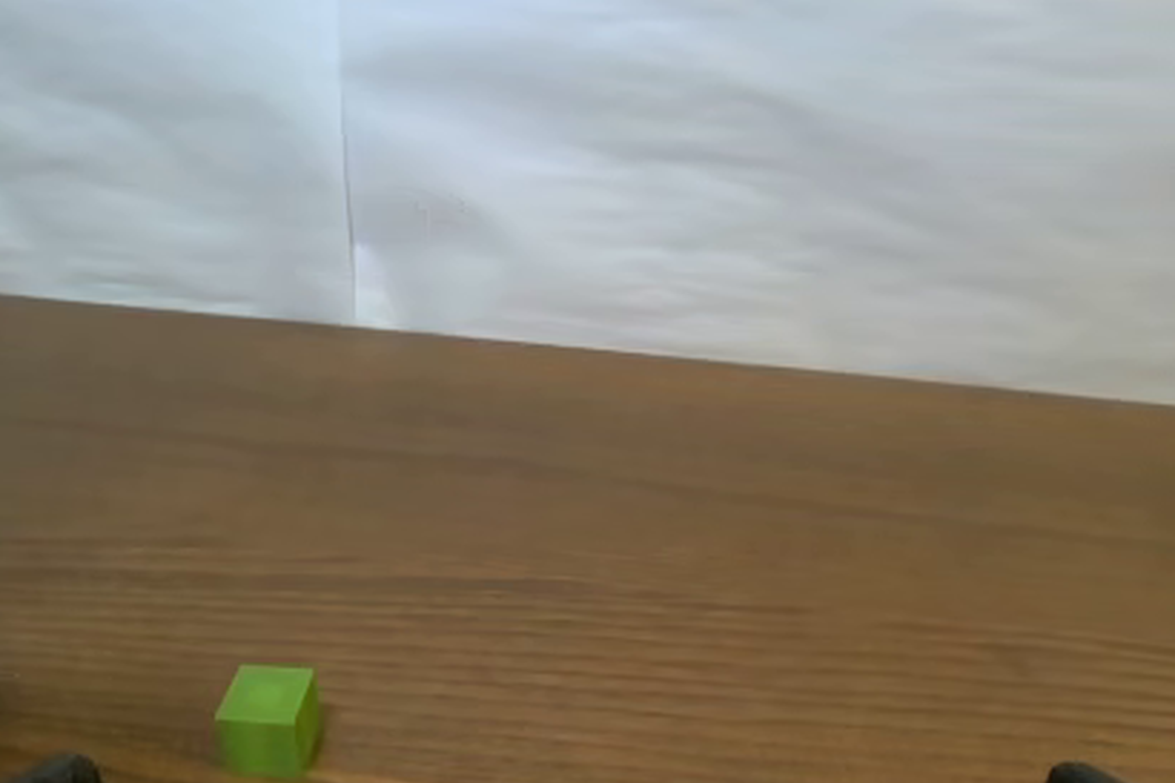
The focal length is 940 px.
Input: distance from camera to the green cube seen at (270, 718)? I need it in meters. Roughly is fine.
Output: 0.31m.
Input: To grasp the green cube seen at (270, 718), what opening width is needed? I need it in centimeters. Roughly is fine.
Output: Maybe 3cm.
